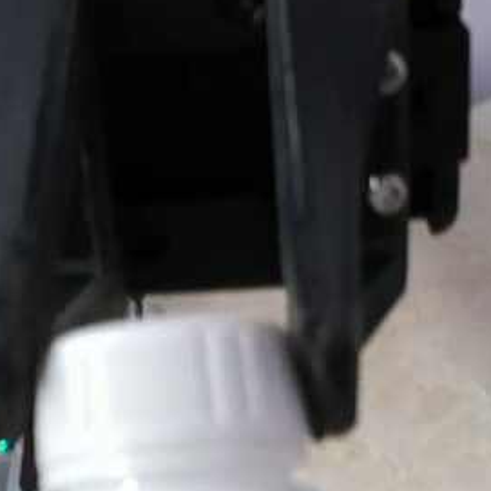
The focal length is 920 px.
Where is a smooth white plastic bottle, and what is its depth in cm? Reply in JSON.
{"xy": [171, 423], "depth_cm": 8.4}
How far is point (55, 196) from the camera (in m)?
0.115
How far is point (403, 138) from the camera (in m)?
0.151
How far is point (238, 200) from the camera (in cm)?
16.5
